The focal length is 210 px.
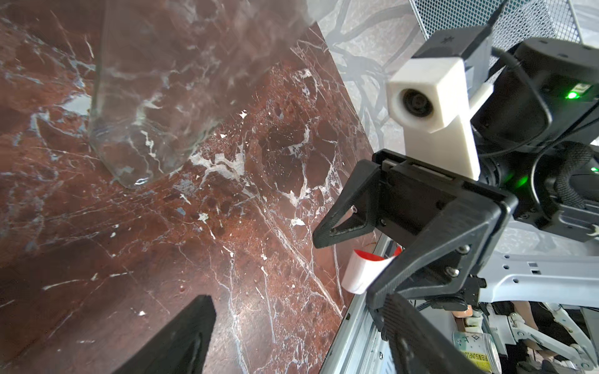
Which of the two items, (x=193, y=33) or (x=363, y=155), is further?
(x=363, y=155)

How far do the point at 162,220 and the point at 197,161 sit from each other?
0.066 metres

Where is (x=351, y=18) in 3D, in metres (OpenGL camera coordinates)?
(0.152, 0.451, -0.602)

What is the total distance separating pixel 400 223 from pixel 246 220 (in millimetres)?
160

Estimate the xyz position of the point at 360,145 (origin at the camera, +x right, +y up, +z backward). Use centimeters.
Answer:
(16.2, 9.9, -55.1)

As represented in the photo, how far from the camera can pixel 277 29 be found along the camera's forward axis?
415 millimetres

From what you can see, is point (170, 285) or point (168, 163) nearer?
point (170, 285)

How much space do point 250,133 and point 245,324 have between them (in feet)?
0.689

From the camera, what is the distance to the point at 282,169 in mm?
311

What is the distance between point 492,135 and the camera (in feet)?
0.546

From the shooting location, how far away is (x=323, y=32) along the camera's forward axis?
65.5cm

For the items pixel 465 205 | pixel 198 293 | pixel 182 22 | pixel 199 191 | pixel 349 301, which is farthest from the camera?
pixel 349 301

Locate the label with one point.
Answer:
[362,271]

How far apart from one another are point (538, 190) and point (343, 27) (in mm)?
632

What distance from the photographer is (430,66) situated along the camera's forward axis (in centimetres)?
10.5

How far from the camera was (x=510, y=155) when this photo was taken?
183mm

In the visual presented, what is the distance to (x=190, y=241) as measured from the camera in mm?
194

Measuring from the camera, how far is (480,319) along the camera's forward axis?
0.689 m
